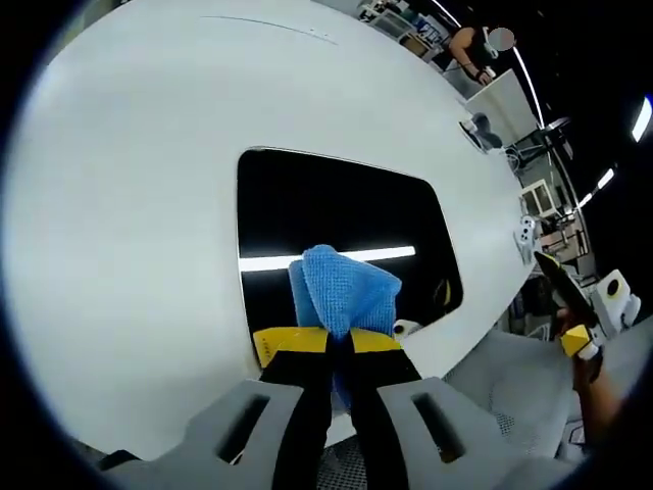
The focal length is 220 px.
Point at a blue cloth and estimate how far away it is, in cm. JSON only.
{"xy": [341, 293], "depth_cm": 11.8}
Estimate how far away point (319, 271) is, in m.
0.122
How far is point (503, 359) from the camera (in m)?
0.195
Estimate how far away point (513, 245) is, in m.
0.454
